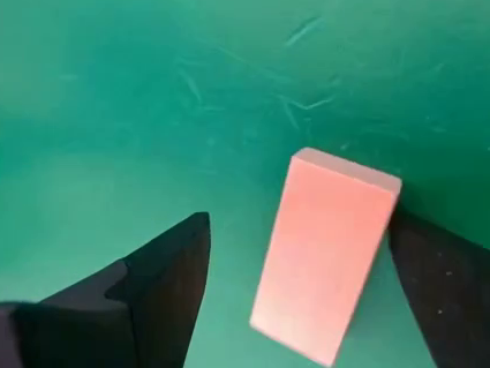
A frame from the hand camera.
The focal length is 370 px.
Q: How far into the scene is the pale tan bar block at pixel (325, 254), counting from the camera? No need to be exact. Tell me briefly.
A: Approximately 11 cm.
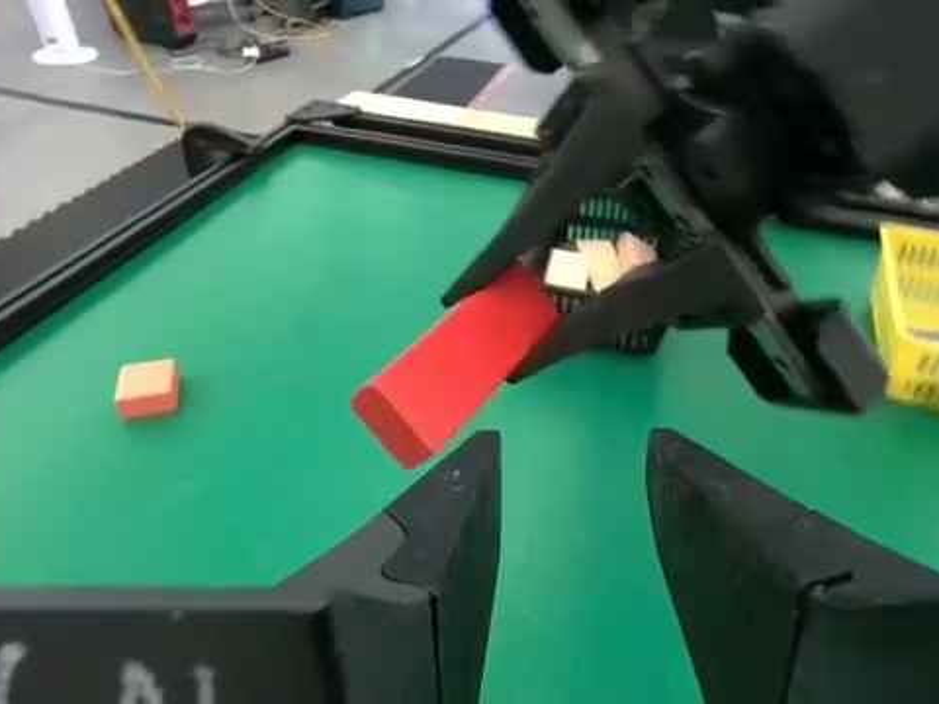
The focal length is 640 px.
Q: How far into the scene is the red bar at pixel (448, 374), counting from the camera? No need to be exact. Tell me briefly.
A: Approximately 17 cm.
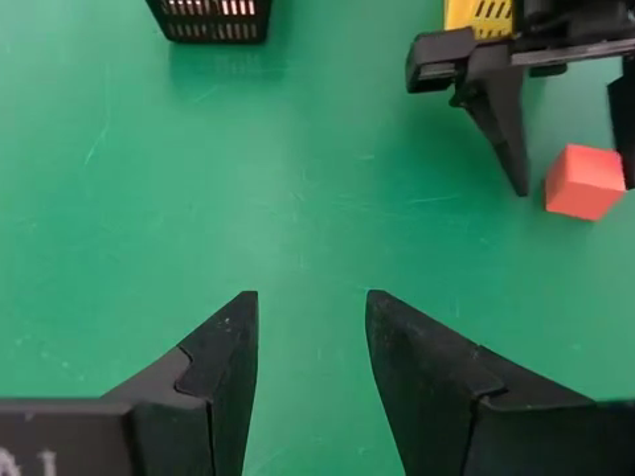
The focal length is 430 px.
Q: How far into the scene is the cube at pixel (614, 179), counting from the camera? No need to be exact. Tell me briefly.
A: Approximately 24 cm.
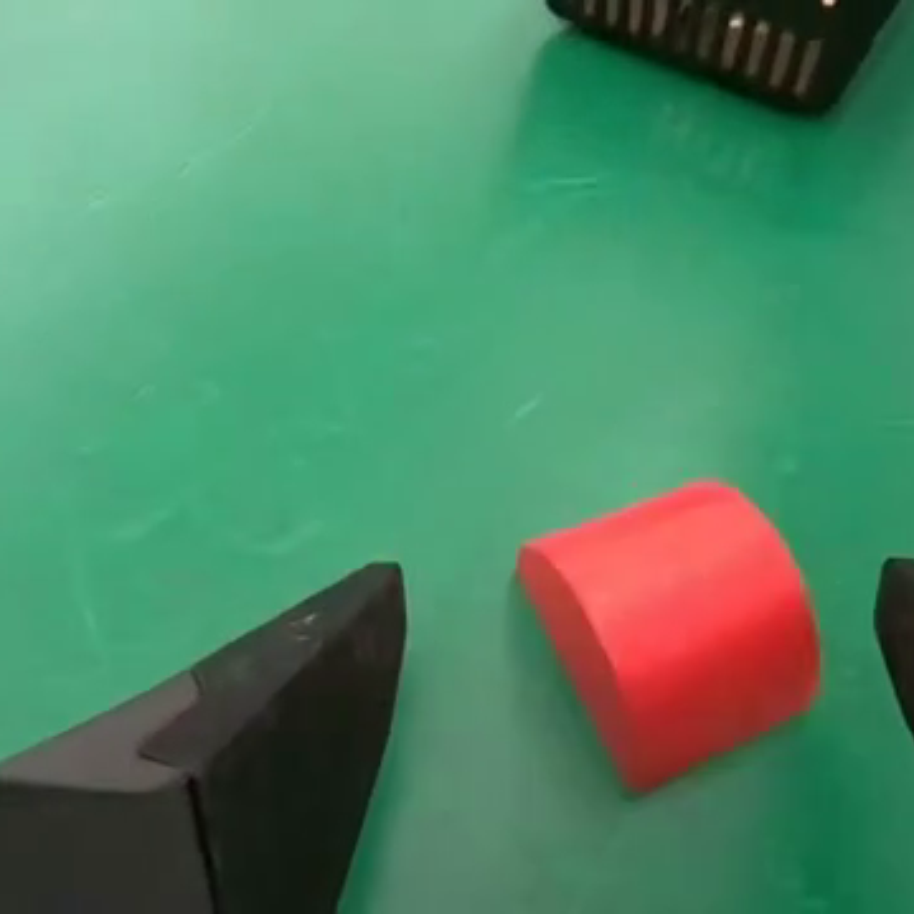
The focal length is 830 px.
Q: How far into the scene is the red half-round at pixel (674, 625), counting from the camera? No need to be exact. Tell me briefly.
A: Approximately 10 cm.
